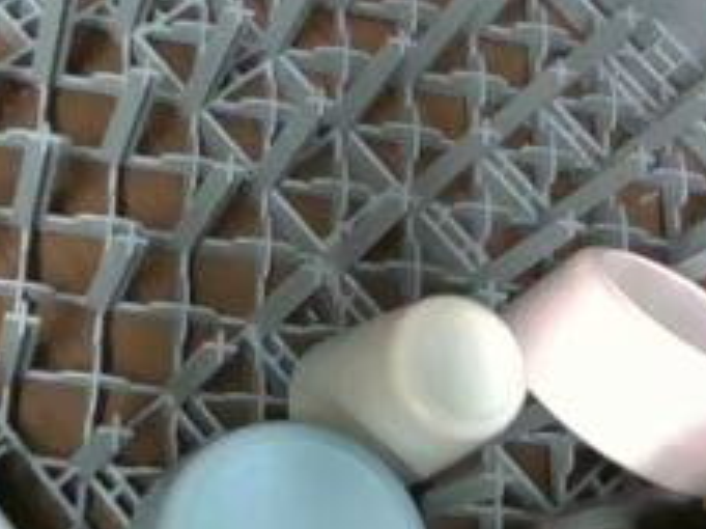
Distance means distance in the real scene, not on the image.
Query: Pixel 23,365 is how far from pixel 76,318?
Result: 3.3 cm
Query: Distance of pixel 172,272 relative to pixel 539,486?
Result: 20.0 cm
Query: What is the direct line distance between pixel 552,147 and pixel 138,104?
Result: 22.4 cm
